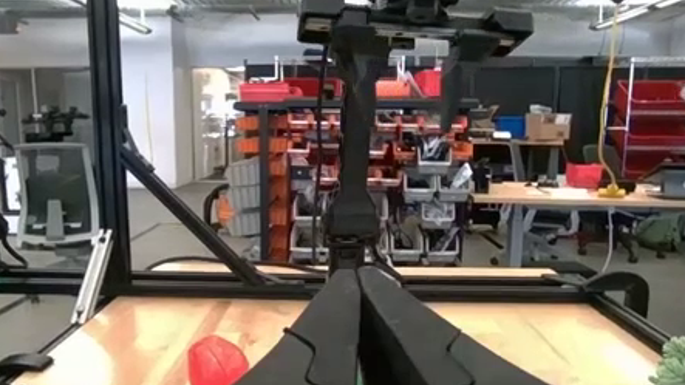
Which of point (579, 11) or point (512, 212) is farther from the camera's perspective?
point (579, 11)

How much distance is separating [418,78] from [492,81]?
1.773 meters

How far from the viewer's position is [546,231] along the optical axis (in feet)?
11.864

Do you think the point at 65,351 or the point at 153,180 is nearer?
the point at 65,351

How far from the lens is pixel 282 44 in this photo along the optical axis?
4682 mm

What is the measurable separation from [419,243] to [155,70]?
337.3cm

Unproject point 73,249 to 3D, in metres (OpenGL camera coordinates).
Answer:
(-1.566, -0.332, -2.789)

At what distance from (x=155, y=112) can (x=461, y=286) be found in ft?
14.409

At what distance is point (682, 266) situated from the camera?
3.629m

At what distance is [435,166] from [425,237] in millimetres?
343

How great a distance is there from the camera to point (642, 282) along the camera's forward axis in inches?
29.34

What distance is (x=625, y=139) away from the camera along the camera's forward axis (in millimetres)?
3703

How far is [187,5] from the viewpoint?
4.603m

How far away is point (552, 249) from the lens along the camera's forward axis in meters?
3.571

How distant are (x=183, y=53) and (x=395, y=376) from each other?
5009 millimetres

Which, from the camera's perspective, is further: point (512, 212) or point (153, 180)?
point (512, 212)

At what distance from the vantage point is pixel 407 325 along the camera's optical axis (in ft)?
0.250

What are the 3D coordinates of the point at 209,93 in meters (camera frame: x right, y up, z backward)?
(-1.276, 0.945, -4.724)

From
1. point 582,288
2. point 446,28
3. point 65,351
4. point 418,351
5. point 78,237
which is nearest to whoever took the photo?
point 418,351

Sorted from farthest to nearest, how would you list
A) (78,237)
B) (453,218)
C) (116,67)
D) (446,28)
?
(78,237), (453,218), (116,67), (446,28)

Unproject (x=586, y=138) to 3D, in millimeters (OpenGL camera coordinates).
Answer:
(1795, 398, -3838)

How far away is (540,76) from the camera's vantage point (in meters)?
3.905

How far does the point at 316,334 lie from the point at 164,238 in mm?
3623
